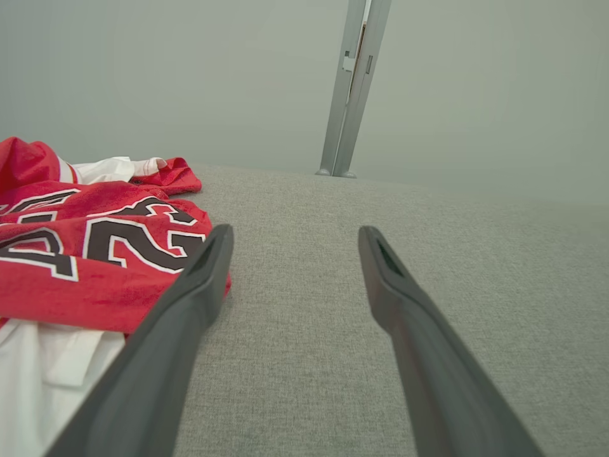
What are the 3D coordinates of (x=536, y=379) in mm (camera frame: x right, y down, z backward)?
(163, 106, -223)

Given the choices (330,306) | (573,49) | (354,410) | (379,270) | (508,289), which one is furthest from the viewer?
(573,49)

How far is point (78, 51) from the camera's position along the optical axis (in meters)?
0.58

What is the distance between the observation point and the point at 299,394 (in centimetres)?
19.2

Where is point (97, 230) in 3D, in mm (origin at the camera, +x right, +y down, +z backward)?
(-125, 1, -177)

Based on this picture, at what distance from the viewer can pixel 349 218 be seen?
34.9cm

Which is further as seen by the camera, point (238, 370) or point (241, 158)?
point (241, 158)

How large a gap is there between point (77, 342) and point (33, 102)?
0.78 meters

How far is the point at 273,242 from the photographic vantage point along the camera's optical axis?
11.70 inches

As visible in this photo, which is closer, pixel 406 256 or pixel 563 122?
pixel 406 256

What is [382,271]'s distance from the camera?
8.6 centimetres

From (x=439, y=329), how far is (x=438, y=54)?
71.4cm

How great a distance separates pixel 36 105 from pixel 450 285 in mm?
877

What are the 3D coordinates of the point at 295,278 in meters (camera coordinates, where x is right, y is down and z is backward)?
(-0.008, 0.042, -0.263)

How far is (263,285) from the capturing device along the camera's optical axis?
0.829 feet

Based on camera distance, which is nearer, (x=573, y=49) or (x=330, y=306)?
(x=330, y=306)

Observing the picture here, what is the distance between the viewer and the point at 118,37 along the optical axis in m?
0.57

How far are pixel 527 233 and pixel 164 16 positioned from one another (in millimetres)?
699

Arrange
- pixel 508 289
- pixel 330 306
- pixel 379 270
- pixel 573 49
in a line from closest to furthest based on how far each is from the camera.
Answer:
pixel 379 270
pixel 330 306
pixel 508 289
pixel 573 49

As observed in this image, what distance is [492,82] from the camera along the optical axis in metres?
0.66

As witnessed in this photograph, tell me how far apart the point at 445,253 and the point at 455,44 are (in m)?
0.52

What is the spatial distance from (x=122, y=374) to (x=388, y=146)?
758mm

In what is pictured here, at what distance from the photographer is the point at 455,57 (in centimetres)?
62.9
